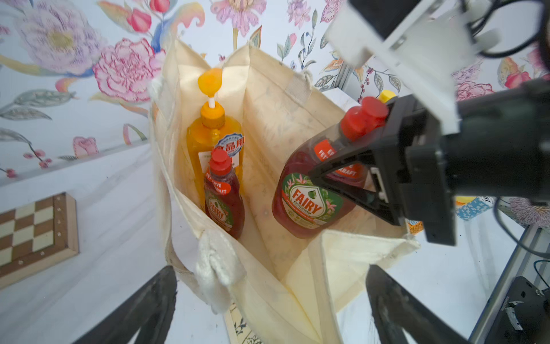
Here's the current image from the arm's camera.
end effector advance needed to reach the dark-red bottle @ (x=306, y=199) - 11.5 cm.
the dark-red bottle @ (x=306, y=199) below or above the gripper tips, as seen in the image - Above.
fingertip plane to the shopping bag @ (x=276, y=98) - 23.1 cm.
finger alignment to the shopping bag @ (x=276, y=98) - 0.7 cm to the right, then 4.5 cm up.
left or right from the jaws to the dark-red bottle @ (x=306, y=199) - Right.
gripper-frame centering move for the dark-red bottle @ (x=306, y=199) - 3.8 cm to the right, then 4.0 cm down.
